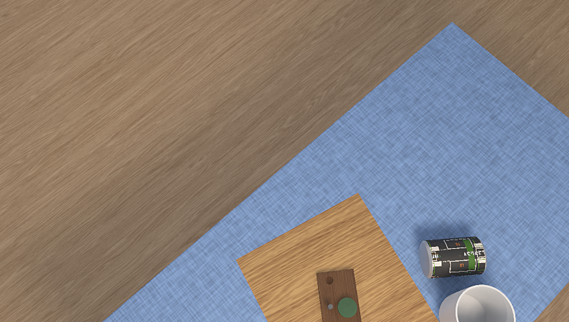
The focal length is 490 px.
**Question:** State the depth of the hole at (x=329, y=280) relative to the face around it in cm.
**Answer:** Approximately 0.6 cm

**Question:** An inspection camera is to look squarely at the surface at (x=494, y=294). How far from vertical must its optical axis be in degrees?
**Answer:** Approximately 88 degrees

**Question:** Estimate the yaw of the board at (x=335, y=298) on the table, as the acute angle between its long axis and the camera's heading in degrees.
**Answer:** Approximately 6 degrees

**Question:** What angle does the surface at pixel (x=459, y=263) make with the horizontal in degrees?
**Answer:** Approximately 27 degrees

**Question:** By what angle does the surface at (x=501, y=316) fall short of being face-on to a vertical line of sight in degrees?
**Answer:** Approximately 88 degrees

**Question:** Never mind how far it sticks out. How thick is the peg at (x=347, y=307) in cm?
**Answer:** Approximately 3.7 cm

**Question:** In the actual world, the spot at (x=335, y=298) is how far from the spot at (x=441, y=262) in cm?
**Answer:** Approximately 21.4 cm

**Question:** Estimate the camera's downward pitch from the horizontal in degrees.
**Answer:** Approximately 70 degrees

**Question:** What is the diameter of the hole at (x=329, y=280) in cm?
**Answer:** Approximately 1.5 cm

